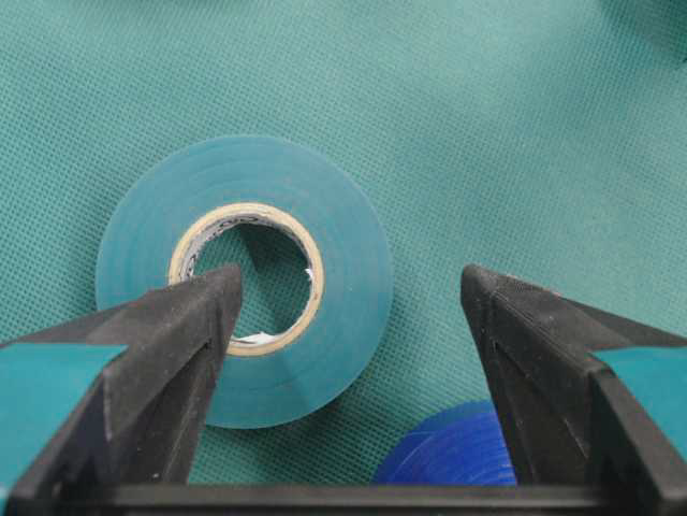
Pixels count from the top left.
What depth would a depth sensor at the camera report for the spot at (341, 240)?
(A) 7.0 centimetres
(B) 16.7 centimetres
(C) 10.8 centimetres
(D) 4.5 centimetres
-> B
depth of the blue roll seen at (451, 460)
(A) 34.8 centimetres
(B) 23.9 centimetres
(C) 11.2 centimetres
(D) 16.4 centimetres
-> D
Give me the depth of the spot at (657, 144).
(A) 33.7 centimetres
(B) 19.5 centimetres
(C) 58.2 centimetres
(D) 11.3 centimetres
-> B
